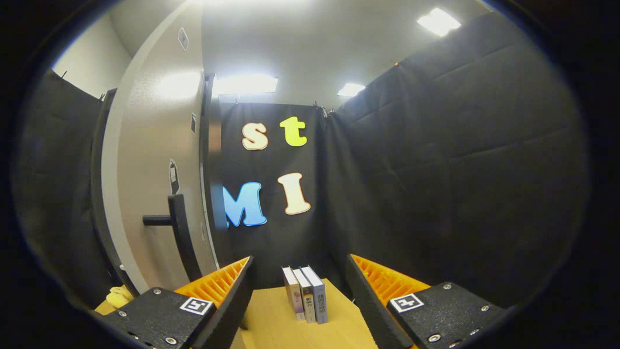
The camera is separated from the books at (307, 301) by 17.3 in.
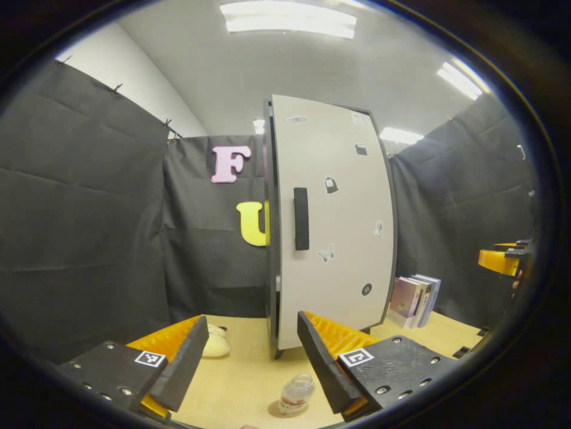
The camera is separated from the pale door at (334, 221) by 15.3 in.
